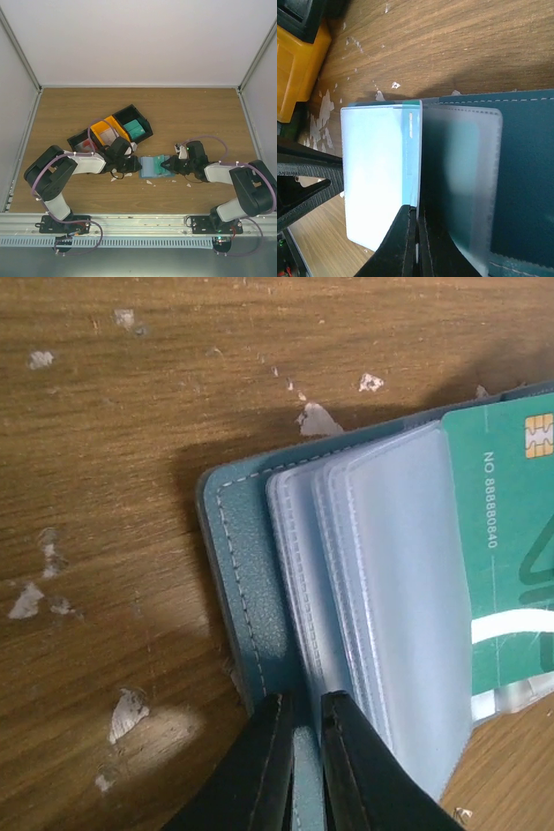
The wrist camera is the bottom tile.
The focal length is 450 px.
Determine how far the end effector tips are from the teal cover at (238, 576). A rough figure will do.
4 centimetres
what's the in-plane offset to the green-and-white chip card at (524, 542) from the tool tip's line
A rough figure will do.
right 6 centimetres; up 2 centimetres
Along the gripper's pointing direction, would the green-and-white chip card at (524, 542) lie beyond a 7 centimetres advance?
no
